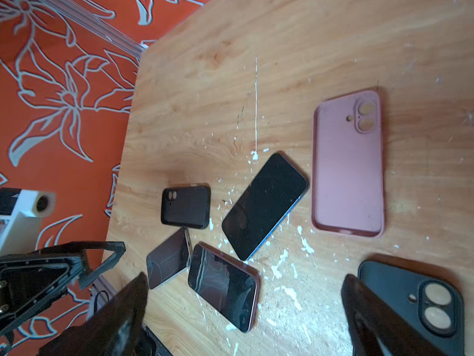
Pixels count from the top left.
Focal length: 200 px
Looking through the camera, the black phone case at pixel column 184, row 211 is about 41.0 cm away.
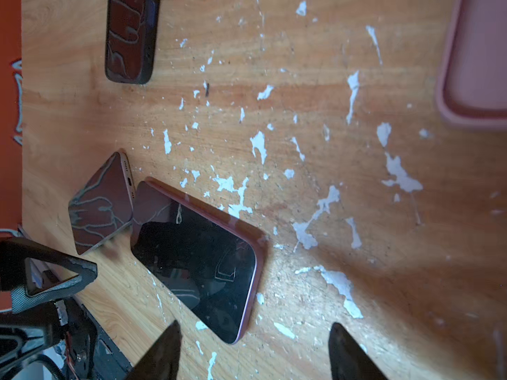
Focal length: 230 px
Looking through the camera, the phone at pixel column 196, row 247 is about 17.4 cm away.
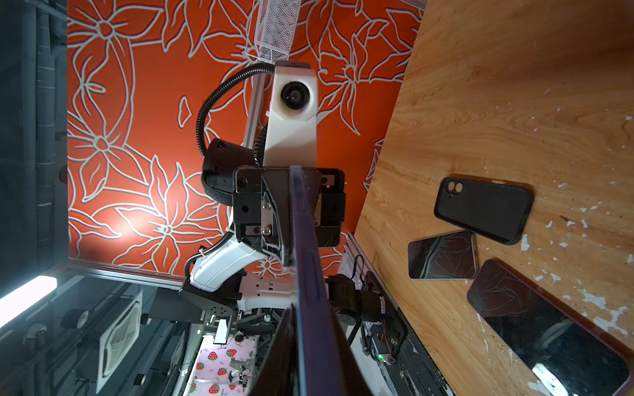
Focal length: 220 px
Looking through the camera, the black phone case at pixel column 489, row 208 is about 33.0 cm away.
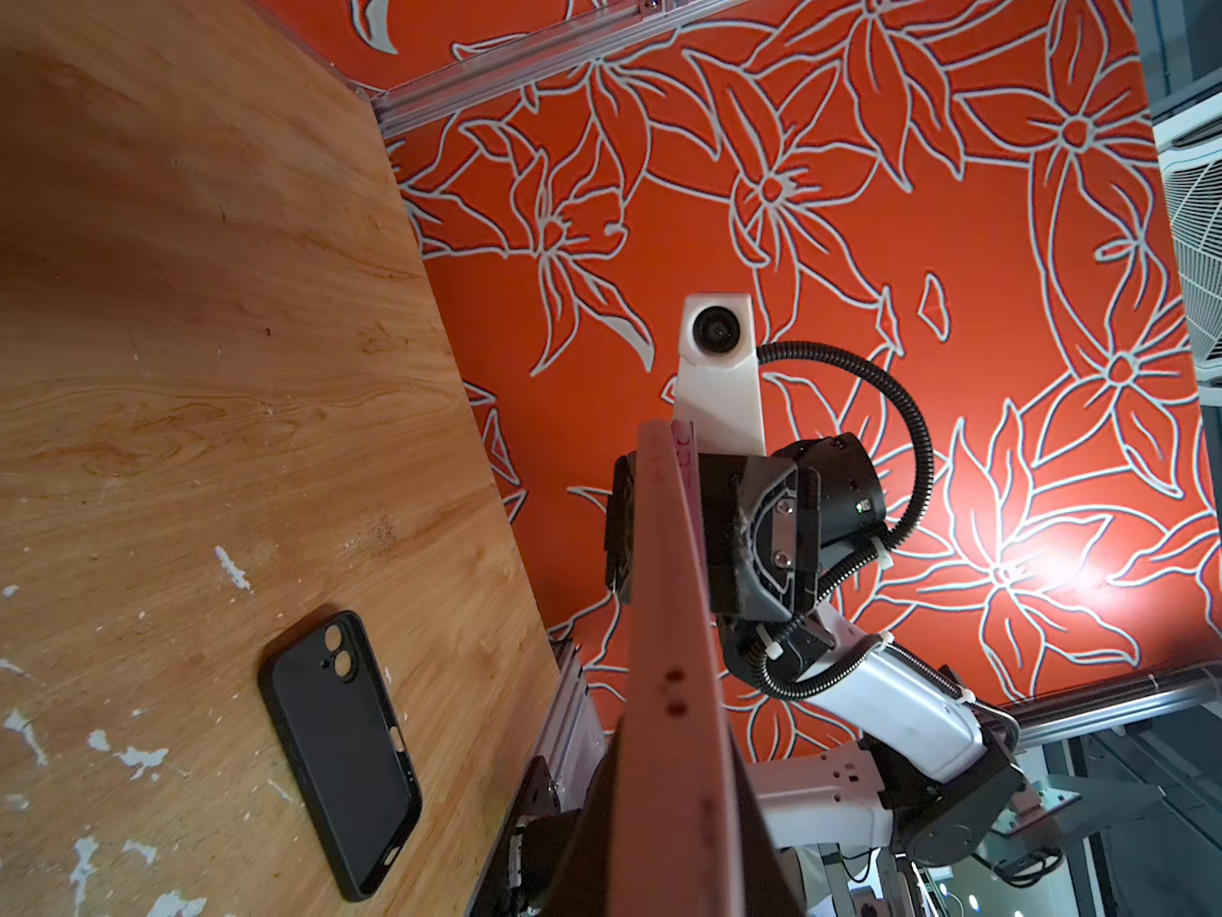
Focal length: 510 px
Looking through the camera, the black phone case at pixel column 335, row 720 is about 32.3 cm away.
